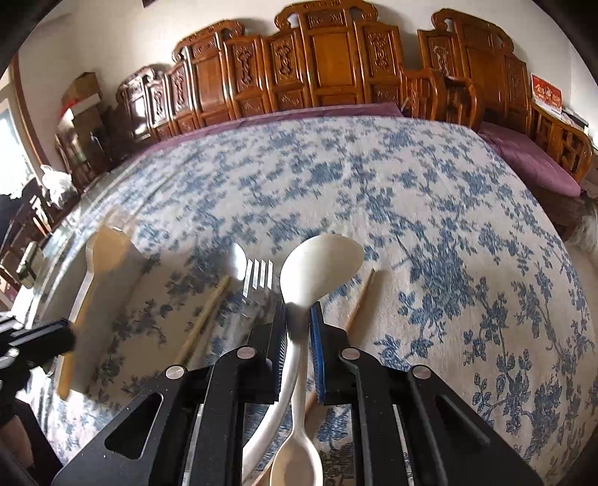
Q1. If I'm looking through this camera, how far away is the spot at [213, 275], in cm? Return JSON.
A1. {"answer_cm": 21.9}

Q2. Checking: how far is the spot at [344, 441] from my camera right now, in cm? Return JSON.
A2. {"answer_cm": 10.7}

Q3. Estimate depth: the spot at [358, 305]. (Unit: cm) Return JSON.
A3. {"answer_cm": 17.2}

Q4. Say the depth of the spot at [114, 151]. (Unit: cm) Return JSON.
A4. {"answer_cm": 127.2}

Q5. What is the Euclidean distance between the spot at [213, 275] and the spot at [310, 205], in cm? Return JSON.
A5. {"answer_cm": 13.4}

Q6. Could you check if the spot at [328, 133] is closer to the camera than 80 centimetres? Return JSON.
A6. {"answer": true}

